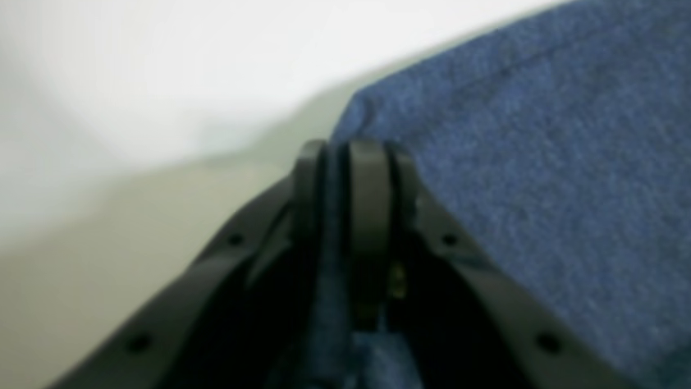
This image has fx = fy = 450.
**Question:** What's the range from the camera to the surface at (82, 331) in millimetres? Roughly is fine. Spell it out.
**Answer:** one hundred fifteen millimetres

**Question:** Ranking the surface at (573, 246) and the surface at (307, 218) by distance from the camera, which comes out farther?
**Answer:** the surface at (573, 246)

**Question:** camera to the surface at (180, 44) longer than camera to the surface at (428, 208)?
**Answer:** yes

**Question:** How far apart, point to point, are the surface at (307, 218) and the surface at (510, 59) in millimetres? Roughly is fine. Spell it out.
**Answer:** eighty-four millimetres

**Question:** dist the surface at (82, 331) to the surface at (180, 44) in millimetres? Roughly is fine. Spell it out.
**Answer:** seventy-nine millimetres

